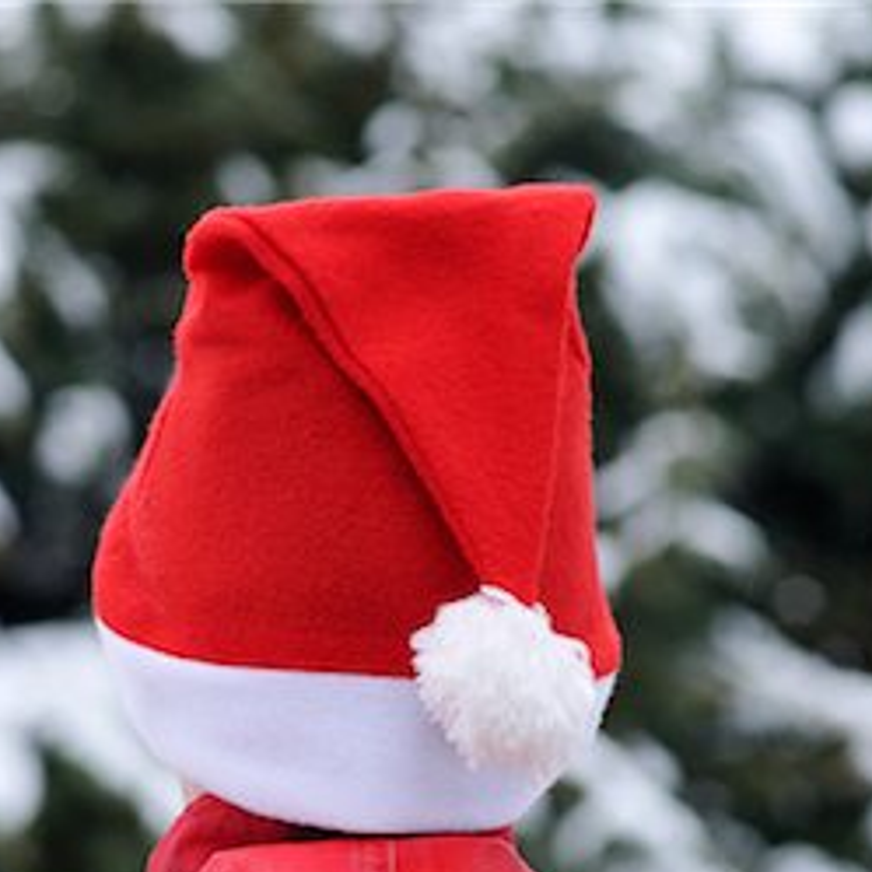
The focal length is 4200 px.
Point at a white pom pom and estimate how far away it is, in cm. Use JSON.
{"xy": [506, 684], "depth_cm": 150.8}
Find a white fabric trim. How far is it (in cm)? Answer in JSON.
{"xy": [313, 744], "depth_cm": 155.8}
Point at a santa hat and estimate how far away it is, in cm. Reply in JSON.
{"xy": [369, 516], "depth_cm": 154.5}
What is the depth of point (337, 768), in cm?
156.1
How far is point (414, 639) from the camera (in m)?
1.540
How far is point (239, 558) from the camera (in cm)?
155.8
